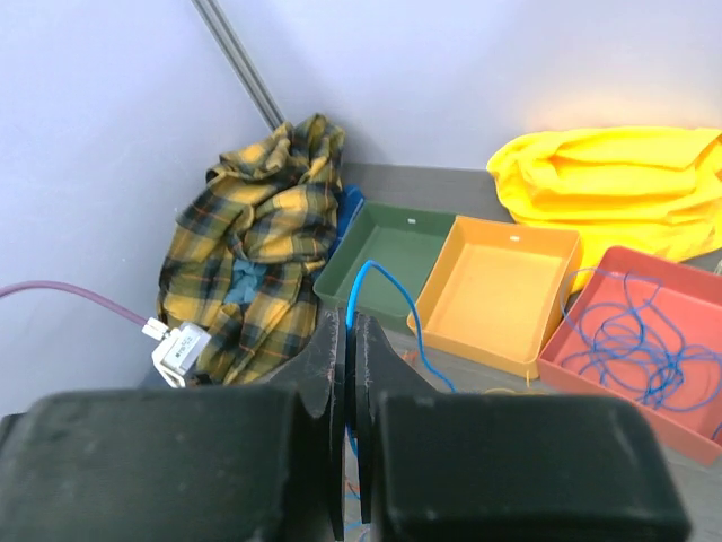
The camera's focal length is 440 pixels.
which farther point (574, 47) or point (405, 457) ... point (574, 47)
distance point (405, 457) to point (574, 47) ... 68.1 cm
far object point (600, 315) vs point (214, 326) ... point (214, 326)
distant one of point (401, 121), point (94, 130) ... point (401, 121)
